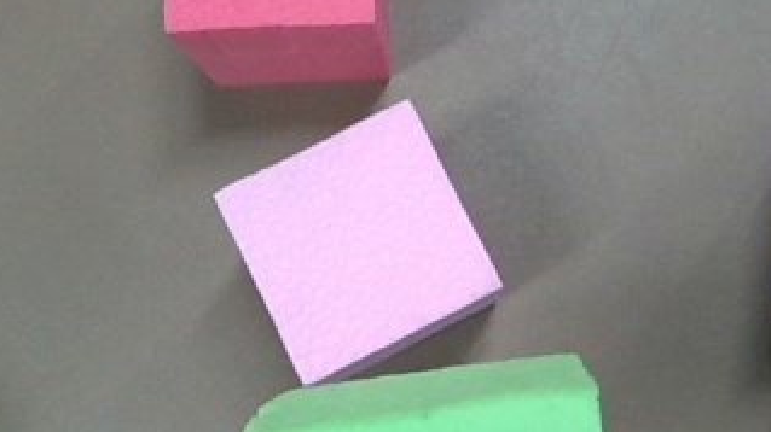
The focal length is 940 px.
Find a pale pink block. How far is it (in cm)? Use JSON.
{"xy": [358, 244], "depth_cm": 25.6}
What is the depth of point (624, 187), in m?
0.323
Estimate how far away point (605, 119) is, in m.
0.326
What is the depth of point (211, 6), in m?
0.267
